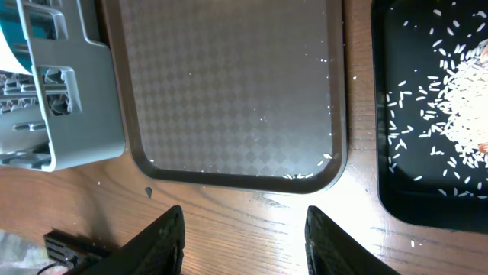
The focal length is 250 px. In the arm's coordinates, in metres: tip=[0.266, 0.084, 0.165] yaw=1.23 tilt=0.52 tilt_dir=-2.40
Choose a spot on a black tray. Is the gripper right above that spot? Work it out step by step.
Black tray: pixel (414, 202)
Going straight down, the gripper lands at: (321, 141)
Error right in the image ≈ 0.084 m
Error up in the image ≈ -0.045 m
Image right, in the arm's axes = (cos(yaw), sin(yaw)) = (cos(1.23), sin(1.23)) = (0.334, 0.942)
Image up, in the arm's axes = (-sin(yaw), cos(yaw)) = (-0.942, 0.334)
Move = error right × image right + error up × image up = 0.084 × (0.334, 0.942) + (-0.045) × (-0.942, 0.334) = (0.070, 0.064) m
Target = tip + move = (0.266, 0.084) + (0.070, 0.064) = (0.336, 0.148) m
Distance to move = √(0.070² + 0.064²) = 0.095 m
Lined up (within 0.02 m)? 0.095 ≥ 0.02, so no
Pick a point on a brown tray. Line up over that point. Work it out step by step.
Brown tray: pixel (229, 65)
Going straight down, the gripper lands at: (321, 141)
Error right in the image ≈ -0.104 m
Error up in the image ≈ 0.077 m
Image right, in the arm's axes = (cos(yaw), sin(yaw)) = (cos(1.23), sin(1.23)) = (0.334, 0.942)
Image up, in the arm's axes = (-sin(yaw), cos(yaw)) = (-0.942, 0.334)
Move = error right × image right + error up × image up = -0.104 × (0.334, 0.942) + 0.077 × (-0.942, 0.334) = (-0.107, -0.072) m
Target = tip + move = (0.266, 0.084) + (-0.107, -0.072) = (0.159, 0.012) m
Distance to move = √((-0.107)² + (-0.072)²) = 0.129 m
Lined up before moving (within 0.02 m)? 0.129 ≥ 0.02, so no
